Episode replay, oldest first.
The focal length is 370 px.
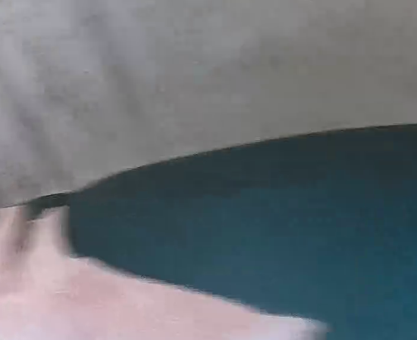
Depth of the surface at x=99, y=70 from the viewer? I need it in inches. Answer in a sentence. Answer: The surface at x=99, y=70 sits about 18.3 in away.
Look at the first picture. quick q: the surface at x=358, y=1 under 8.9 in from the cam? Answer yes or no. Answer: no
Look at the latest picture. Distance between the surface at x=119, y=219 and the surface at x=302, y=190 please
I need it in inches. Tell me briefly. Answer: 5.7 in
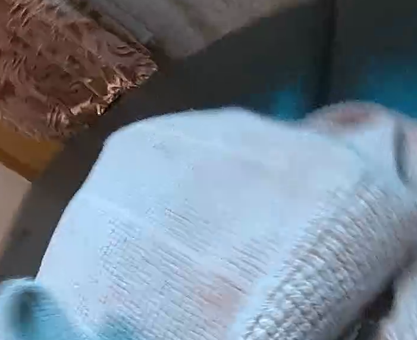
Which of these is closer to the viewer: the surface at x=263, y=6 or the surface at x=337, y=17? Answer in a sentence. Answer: That would be the surface at x=337, y=17.
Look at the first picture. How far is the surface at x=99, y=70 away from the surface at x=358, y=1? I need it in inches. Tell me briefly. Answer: Best guess: 13.1 in.
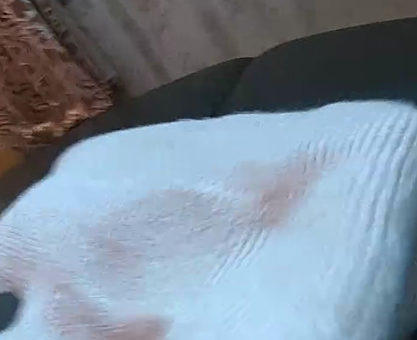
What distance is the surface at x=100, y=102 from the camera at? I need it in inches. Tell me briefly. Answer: Depth: 29.7 in.
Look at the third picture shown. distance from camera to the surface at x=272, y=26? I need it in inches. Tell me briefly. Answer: Close to 25.5 in.
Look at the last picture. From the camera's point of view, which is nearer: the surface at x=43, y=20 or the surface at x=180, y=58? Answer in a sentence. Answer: Pretty sure it's the surface at x=43, y=20.
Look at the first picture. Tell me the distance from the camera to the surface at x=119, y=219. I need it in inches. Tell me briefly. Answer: About 11.4 in from the camera.
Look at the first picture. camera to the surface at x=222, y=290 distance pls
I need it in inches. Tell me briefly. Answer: Roughly 8.2 in from the viewpoint.
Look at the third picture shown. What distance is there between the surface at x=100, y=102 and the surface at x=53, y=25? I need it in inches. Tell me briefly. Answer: Somewhere around 7.9 in.
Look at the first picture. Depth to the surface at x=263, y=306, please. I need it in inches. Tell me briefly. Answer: Depth: 7.6 in.
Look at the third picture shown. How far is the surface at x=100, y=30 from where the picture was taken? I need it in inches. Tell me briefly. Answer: Somewhere near 30.7 in.
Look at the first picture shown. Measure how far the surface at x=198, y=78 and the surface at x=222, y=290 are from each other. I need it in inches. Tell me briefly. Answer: 12.7 in
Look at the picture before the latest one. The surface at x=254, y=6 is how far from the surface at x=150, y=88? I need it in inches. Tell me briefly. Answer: Roughly 9.4 in.
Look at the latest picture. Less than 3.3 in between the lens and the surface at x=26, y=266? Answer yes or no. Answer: no
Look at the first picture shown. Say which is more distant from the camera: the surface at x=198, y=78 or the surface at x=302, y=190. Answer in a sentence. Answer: The surface at x=198, y=78 is the more distant one.
